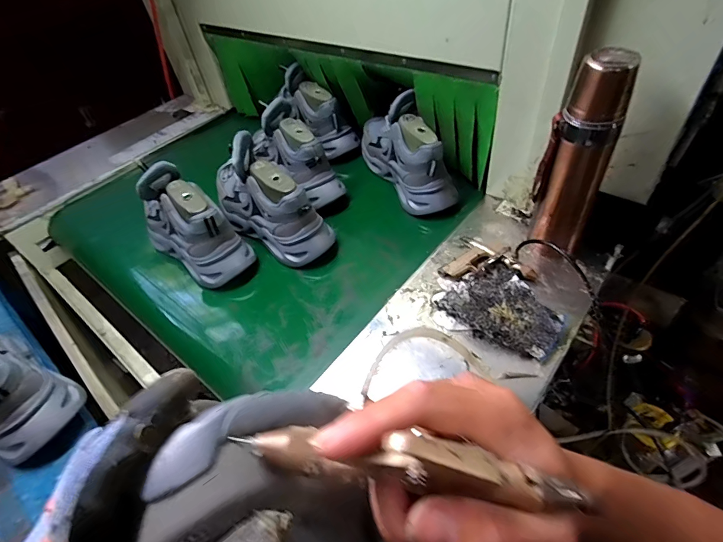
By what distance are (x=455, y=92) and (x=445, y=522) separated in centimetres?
66.8

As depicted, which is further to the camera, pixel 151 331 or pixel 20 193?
pixel 20 193

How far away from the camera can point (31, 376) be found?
50.7 cm

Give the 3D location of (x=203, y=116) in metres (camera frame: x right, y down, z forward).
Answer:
(-0.465, -0.453, 1.144)

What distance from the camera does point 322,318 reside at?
1.989 ft

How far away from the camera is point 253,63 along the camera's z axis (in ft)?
3.16

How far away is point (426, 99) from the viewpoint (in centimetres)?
71.4

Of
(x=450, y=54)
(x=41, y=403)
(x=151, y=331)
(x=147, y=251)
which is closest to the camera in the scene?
(x=41, y=403)

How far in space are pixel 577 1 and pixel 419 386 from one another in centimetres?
51.1

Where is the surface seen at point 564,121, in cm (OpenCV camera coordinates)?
(24.3, -18.0, 46.7)

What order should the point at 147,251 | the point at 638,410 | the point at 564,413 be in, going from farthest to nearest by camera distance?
the point at 564,413
the point at 638,410
the point at 147,251

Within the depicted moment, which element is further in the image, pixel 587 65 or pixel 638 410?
pixel 638 410

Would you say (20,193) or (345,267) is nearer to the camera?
(345,267)

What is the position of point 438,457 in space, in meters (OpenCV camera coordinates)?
(0.026, 0.063, 0.131)

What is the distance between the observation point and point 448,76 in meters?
0.65

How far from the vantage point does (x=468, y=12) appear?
56.0 centimetres

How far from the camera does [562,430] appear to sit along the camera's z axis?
39.26 inches

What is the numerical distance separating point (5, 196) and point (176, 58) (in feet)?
1.84

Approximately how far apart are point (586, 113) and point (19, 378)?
2.474 ft

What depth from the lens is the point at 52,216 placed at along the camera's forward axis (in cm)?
89.5

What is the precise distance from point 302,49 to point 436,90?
0.33 metres

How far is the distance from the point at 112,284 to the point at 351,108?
630 millimetres

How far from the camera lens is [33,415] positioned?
0.49 meters
